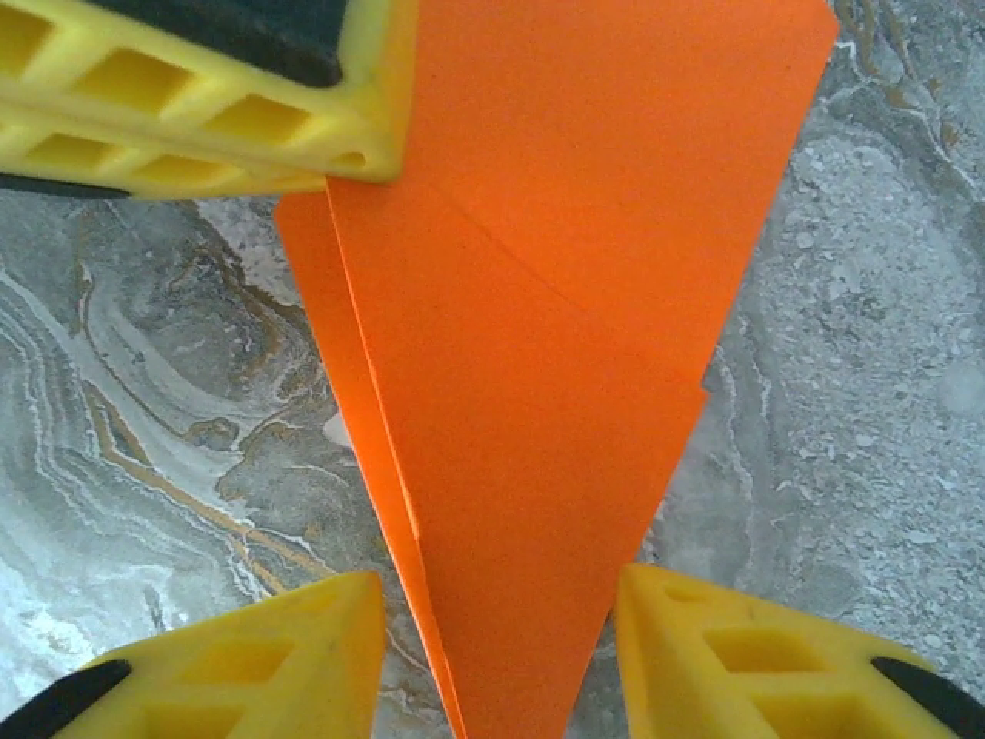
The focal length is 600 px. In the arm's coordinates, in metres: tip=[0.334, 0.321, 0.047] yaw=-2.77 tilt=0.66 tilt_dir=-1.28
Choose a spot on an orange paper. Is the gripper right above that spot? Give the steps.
Orange paper: pixel (504, 377)
Spot straight below the gripper: (497, 586)
Gap right in the picture ≈ 0.001 m
Gap up in the picture ≈ 0.036 m
Picture right, in the arm's axes = (cos(yaw), sin(yaw)) = (cos(-2.77), sin(-2.77)) = (-0.932, -0.363)
Picture up, in the arm's axes = (-sin(yaw), cos(yaw)) = (0.363, -0.932)
Move = gap right × picture right + gap up × picture up = 0.001 × (-0.932, -0.363) + 0.036 × (0.363, -0.932) = (0.012, -0.034) m
Target = tip + move = (0.334, 0.321) + (0.012, -0.034) = (0.346, 0.287) m
Distance to move = √(0.012² + (-0.034)²) = 0.036 m
Lined up (within 0.02 m)? 0.036 ≥ 0.02, so no
